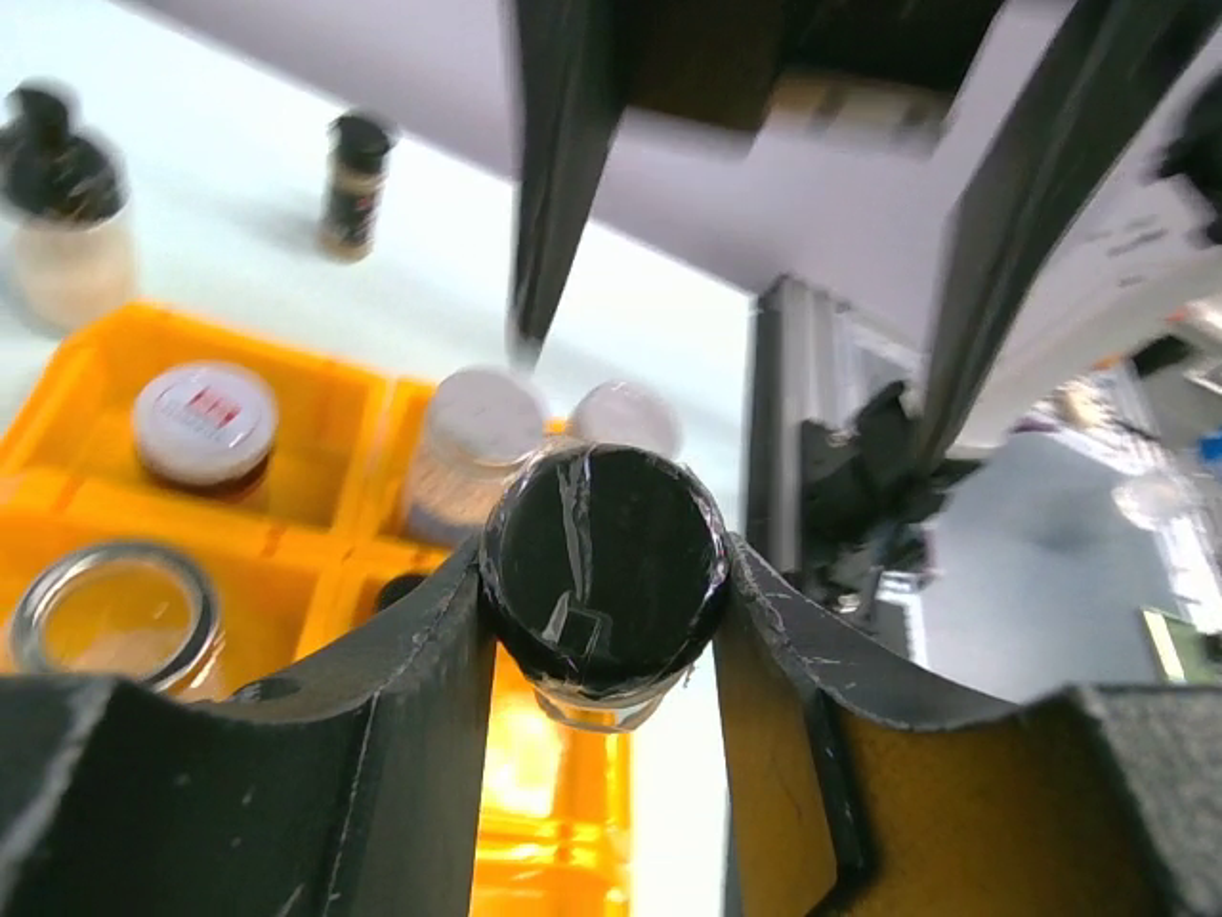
Prompt: How wide does the hand have to open to take the black cap at [604, 564] (centimeters)? Reply in plain English.
Response: 4.0 cm

Prompt: what is distance between the black cap at [604, 564] and the small spice jar at [205, 419]
Measure in centimeters. Reply in plain English.
Response: About 31.1 cm.

Prompt: Depth-wise, the black cap at [604, 564] or the small spice jar at [205, 419]: which comes first? Reply in plain English.
Response: The black cap sits closer.

